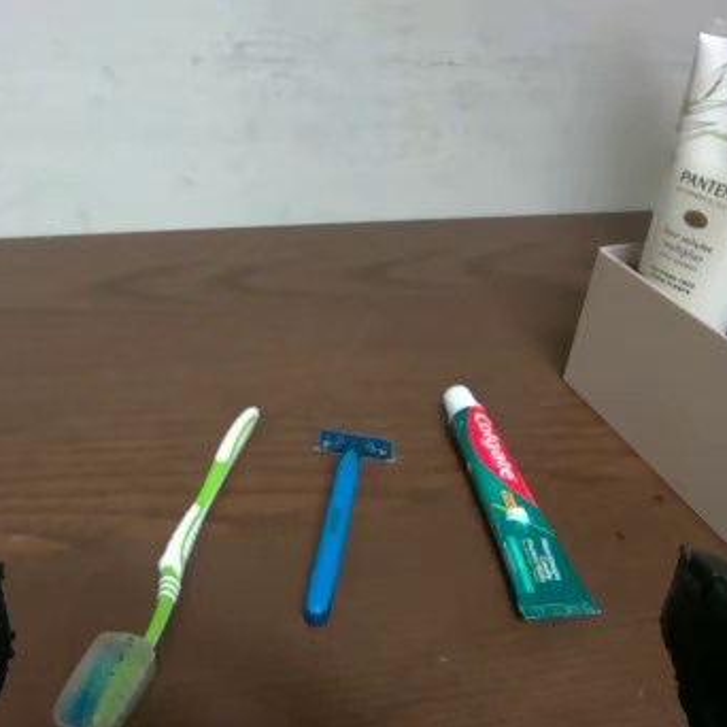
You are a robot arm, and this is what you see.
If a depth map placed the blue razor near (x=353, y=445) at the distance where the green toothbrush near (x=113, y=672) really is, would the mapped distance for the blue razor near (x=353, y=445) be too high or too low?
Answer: too low
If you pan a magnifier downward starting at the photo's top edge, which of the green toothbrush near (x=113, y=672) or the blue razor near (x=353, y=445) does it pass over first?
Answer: the blue razor
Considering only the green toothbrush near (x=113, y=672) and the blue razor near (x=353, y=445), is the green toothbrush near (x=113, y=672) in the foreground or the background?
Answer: the foreground
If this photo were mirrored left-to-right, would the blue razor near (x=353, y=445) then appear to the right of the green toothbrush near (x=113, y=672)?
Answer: no
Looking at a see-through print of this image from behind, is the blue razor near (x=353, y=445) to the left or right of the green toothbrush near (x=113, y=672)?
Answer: left
